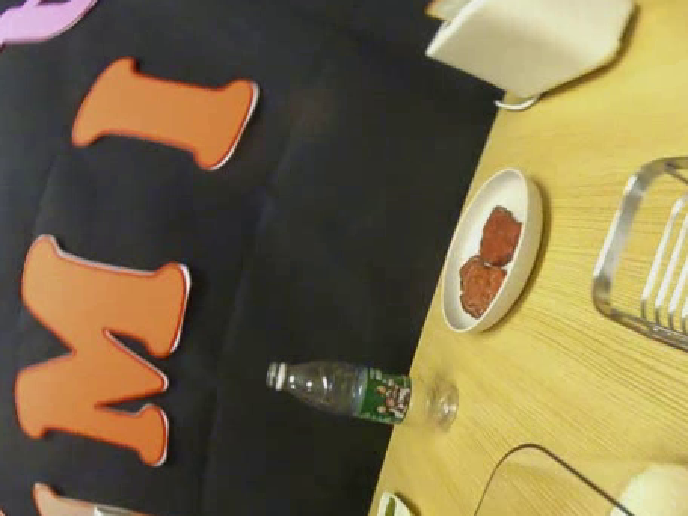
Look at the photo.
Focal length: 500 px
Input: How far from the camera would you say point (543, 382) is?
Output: Approx. 36.6cm.
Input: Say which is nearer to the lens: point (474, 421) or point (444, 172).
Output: Point (474, 421).
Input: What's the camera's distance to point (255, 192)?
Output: Approx. 72.0cm.
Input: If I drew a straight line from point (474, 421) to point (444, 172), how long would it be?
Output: Approx. 43.9cm.
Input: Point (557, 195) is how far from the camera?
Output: Approx. 44.0cm.
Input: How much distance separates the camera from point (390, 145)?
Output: Approx. 72.6cm.
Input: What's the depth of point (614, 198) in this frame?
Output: Approx. 34.5cm.
